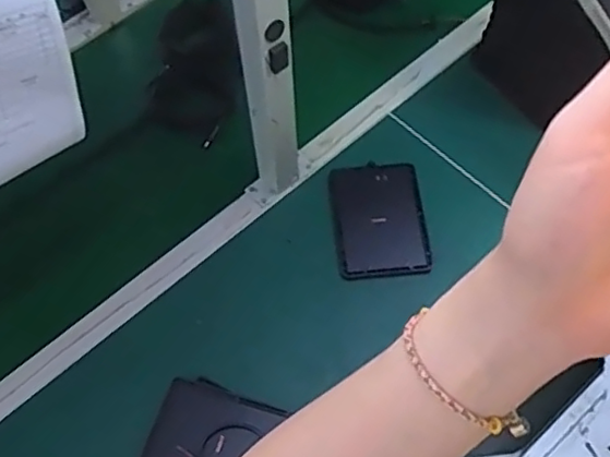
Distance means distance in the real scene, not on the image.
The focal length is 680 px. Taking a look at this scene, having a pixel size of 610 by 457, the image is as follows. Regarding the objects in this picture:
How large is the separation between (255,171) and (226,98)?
0.134 metres

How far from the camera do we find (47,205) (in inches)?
40.79

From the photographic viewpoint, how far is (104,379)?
2.800 feet

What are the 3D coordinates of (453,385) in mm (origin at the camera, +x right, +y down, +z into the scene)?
(55, 59, 254)

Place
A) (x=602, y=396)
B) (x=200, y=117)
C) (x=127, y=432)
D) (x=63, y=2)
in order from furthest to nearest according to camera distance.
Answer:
(x=63, y=2) → (x=200, y=117) → (x=127, y=432) → (x=602, y=396)

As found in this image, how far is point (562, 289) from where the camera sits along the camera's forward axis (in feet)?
0.700

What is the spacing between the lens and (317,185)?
977 millimetres

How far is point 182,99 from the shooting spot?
105.8 cm

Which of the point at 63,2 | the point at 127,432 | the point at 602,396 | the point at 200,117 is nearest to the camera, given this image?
the point at 602,396

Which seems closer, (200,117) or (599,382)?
(599,382)

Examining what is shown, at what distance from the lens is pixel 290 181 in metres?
0.970

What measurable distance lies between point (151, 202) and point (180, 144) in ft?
0.461

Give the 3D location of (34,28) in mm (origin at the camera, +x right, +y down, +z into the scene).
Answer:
(-211, -156, 529)

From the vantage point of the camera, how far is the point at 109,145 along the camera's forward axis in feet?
3.442

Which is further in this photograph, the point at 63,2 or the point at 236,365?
the point at 63,2

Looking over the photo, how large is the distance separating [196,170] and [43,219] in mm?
259

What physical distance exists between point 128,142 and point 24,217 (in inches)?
7.59

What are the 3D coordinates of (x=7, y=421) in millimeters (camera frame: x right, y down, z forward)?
(-367, 238, 834)

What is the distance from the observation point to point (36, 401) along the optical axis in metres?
0.845

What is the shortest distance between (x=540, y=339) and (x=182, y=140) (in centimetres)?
88.0

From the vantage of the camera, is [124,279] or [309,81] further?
[309,81]

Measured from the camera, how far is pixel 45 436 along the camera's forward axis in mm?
829

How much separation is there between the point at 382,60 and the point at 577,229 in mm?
1093
